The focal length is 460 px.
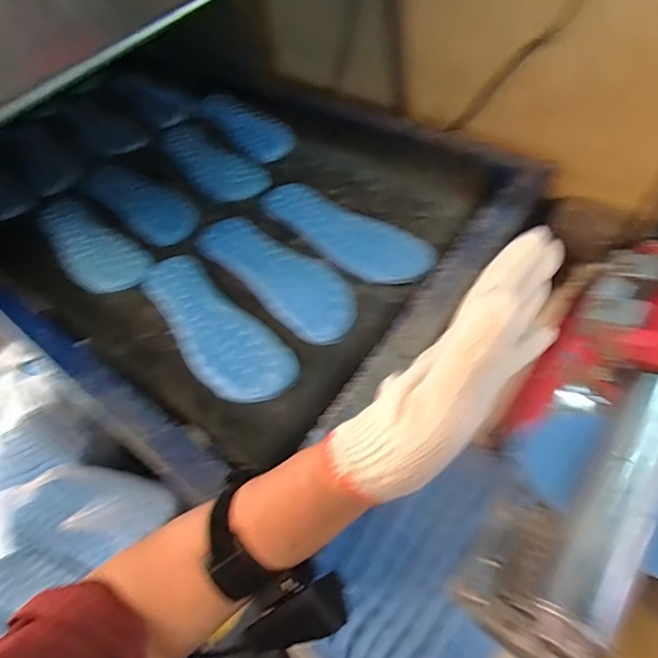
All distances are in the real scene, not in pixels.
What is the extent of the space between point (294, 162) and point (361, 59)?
19.8cm

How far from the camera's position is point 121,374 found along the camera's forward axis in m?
0.527

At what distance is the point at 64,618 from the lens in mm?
284

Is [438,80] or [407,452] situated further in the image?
[438,80]

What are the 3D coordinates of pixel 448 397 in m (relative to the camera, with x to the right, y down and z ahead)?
(0.054, 0.031, 0.212)

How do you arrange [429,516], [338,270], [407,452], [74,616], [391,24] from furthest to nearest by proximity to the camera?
1. [391,24]
2. [338,270]
3. [429,516]
4. [74,616]
5. [407,452]

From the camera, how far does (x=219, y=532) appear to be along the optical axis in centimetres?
29.4

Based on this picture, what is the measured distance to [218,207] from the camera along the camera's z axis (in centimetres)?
65.0

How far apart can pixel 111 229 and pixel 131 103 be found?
32.1 centimetres

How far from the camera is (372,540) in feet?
1.539

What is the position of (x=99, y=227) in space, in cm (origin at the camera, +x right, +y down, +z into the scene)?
(-33.1, -14.7, 66.5)

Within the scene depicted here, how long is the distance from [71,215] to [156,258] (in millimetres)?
181

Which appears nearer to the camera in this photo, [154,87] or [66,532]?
[66,532]

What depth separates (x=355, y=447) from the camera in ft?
0.813

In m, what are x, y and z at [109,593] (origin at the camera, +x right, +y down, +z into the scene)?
(-0.137, 0.165, 0.297)

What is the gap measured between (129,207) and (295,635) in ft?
1.993

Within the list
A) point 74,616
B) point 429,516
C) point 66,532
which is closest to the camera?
point 74,616

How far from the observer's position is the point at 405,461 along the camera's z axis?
0.227 meters

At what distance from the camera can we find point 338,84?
76.6cm

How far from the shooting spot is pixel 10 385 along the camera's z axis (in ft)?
2.907

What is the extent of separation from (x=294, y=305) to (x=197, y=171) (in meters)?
0.318

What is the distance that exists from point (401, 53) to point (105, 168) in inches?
19.52

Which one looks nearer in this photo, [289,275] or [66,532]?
[289,275]
